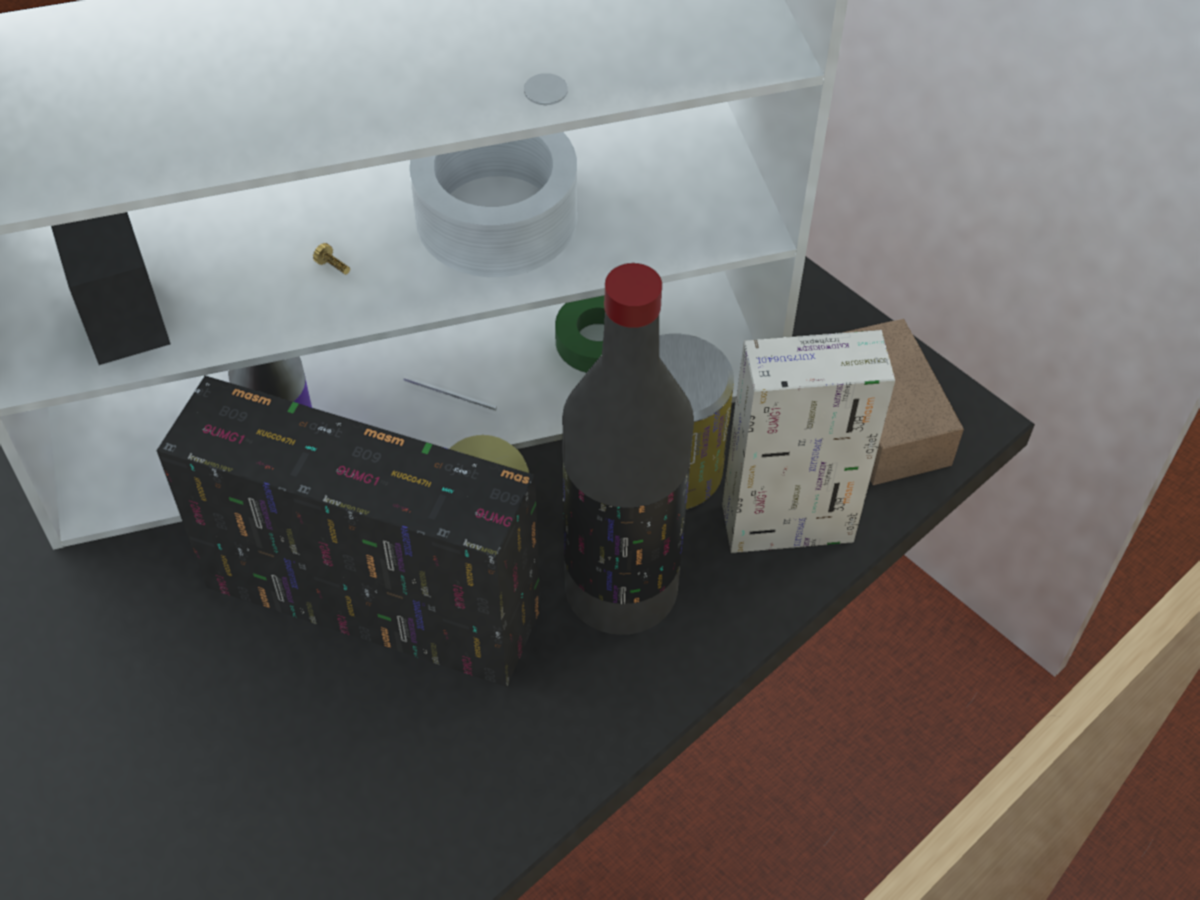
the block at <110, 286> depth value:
36.8 in.
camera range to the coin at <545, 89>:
35.9 in.
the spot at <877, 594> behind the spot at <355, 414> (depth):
33.5 in.
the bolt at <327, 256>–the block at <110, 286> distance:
5.7 in.
